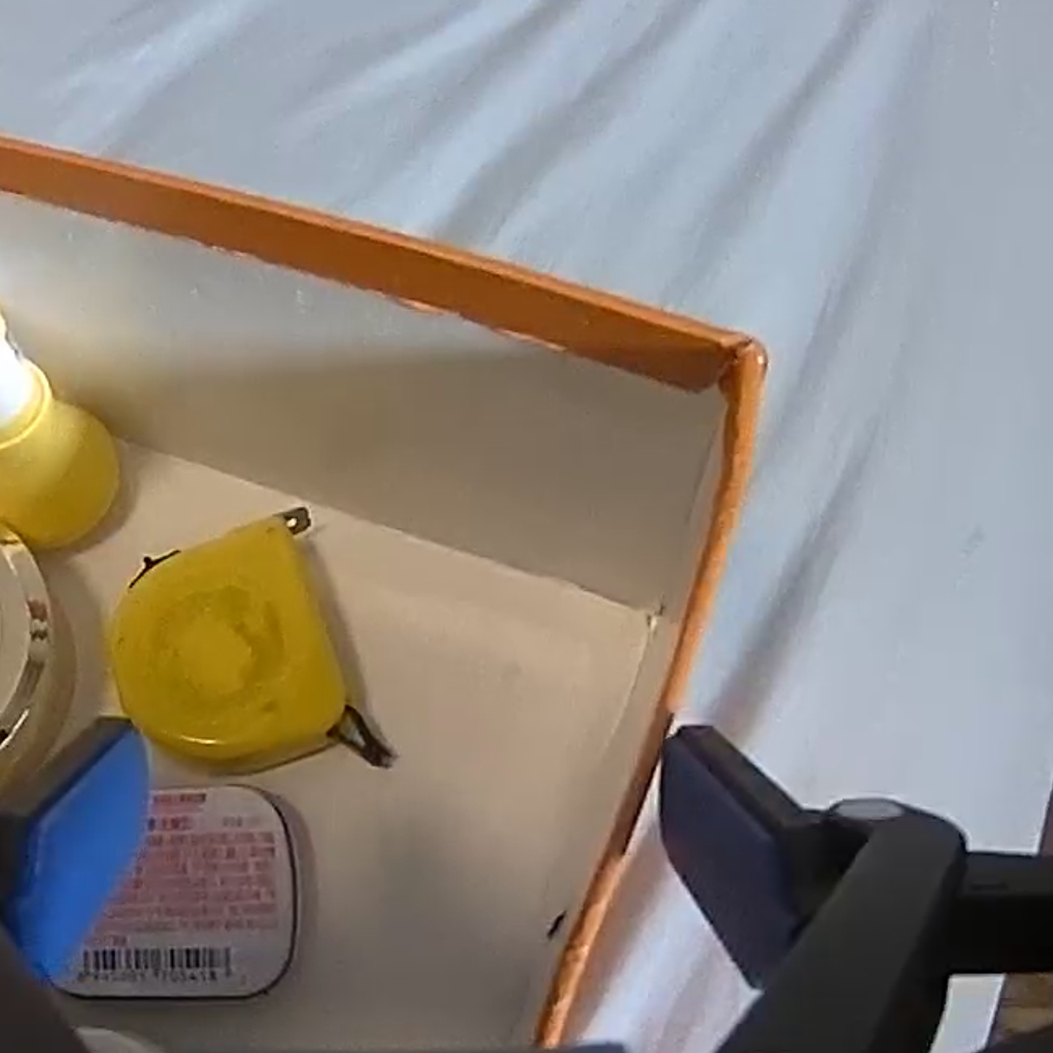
<question>Of the yellow tape measure or the yellow-capped bottle @ x=17, y=420, which one would someone be wrong to call the one on the right in this photo?</question>
<answer>the yellow-capped bottle</answer>
<question>Using top-left origin pixel coordinates, which of the yellow-capped bottle @ x=17, y=420 or the barcode has the minimum vertical coordinate?</question>
<answer>the yellow-capped bottle</answer>
<question>Which would be the incorrect pick if the instruction was 'take the one on the left in this view', the yellow-capped bottle @ x=17, y=420 or the yellow tape measure?</question>
<answer>the yellow tape measure</answer>
<question>Splitting the image down the middle and listing items per half, on which half's list, right or left, does the barcode appear?</question>
<answer>left</answer>
<question>If you counted objects on each side of the photo's vertical midline, which side's count, right or left, would leave out the barcode?</question>
<answer>right</answer>
